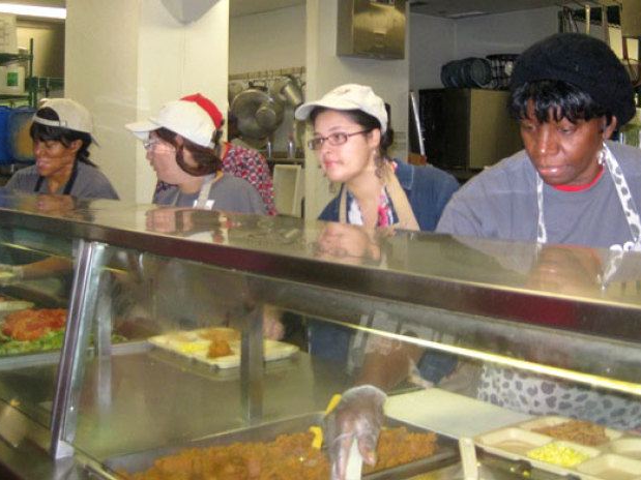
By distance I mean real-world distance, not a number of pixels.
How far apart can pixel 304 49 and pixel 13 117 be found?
3675mm

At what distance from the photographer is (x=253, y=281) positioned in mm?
1518

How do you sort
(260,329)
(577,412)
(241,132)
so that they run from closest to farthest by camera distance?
(577,412), (260,329), (241,132)

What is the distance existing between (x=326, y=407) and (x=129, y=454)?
466mm

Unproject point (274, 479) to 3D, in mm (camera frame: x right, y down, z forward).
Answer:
(-77, 405, 1503)

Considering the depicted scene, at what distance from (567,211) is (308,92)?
238 inches

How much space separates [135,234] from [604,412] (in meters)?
0.94

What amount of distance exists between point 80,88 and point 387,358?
5.33 metres

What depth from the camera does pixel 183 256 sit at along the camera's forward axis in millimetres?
1559

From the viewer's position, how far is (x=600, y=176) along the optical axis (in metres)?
1.97

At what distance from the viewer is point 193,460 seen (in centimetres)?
164

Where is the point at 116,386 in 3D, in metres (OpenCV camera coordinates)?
(-0.44, 0.32, 1.92)

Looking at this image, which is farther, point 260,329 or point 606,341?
point 260,329

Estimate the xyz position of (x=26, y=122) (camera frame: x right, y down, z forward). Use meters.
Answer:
(-2.21, -0.88, 6.69)

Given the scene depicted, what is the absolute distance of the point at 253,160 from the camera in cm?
405

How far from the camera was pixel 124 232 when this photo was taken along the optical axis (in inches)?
67.4

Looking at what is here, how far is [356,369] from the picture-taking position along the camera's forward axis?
1370mm

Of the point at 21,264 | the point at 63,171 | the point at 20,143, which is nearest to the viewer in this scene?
the point at 21,264

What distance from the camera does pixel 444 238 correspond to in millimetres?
1456

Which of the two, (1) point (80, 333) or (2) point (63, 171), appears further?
(2) point (63, 171)

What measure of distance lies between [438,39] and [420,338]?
30.7 ft

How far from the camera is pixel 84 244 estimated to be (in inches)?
74.7

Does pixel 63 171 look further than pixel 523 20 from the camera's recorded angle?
No
